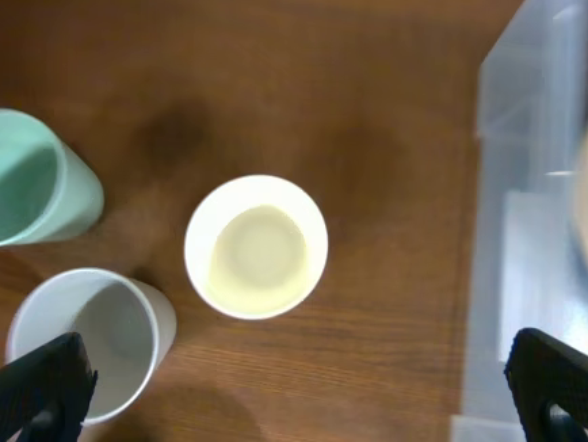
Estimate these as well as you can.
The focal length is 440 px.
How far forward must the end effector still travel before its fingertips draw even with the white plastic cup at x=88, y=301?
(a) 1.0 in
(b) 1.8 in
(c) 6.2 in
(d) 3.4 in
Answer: c
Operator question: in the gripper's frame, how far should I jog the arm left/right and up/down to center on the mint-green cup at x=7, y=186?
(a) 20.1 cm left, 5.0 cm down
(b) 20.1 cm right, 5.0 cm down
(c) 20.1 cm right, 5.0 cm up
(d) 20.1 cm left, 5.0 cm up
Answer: a
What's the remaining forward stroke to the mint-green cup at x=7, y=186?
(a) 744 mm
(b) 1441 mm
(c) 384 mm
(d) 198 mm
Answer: d
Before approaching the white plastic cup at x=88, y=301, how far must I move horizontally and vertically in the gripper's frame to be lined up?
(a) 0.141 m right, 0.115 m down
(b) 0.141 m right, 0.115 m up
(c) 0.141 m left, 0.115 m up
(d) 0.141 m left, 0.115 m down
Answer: d
